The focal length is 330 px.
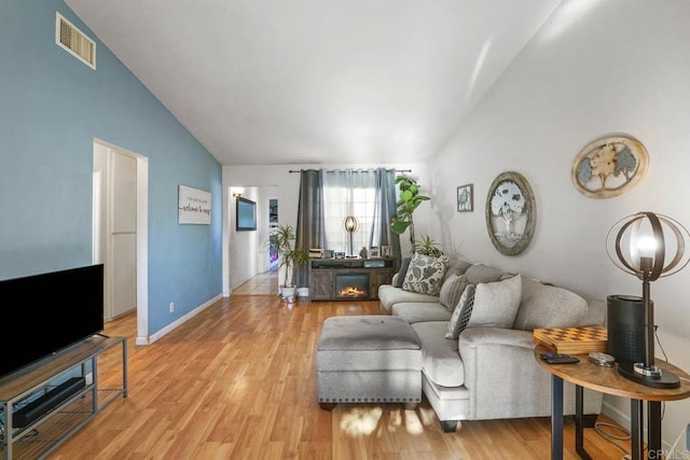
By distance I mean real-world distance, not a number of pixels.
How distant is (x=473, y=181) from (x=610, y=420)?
2640 millimetres

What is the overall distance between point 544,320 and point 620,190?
0.94 meters

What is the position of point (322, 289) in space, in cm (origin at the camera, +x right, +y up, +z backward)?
(-36, -96, -534)

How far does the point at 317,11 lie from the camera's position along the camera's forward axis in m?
2.57

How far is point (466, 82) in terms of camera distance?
135 inches

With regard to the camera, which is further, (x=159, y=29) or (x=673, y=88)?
(x=159, y=29)

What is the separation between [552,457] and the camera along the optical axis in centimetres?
154

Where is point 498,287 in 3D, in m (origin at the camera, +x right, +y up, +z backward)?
(1.03, -0.38, -2.20)

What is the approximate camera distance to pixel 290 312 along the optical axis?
15.4ft

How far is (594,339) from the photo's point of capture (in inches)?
63.1

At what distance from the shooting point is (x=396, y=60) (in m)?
3.12

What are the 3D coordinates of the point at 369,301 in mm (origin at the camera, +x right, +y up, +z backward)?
(398, -1167, -5387)

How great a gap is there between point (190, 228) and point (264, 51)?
2605 mm

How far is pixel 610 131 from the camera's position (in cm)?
210

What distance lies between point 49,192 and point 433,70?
3359 mm

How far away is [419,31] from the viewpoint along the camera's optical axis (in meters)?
2.77

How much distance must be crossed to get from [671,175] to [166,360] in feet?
12.9

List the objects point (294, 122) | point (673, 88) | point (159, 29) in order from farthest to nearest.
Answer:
point (294, 122)
point (159, 29)
point (673, 88)

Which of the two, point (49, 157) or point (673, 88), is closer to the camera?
point (673, 88)

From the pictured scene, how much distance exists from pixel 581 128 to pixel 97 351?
367 centimetres

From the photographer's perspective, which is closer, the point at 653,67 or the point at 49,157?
the point at 653,67

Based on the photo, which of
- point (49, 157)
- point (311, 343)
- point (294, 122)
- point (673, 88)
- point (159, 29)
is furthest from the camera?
point (294, 122)

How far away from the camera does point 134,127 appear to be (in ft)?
10.7
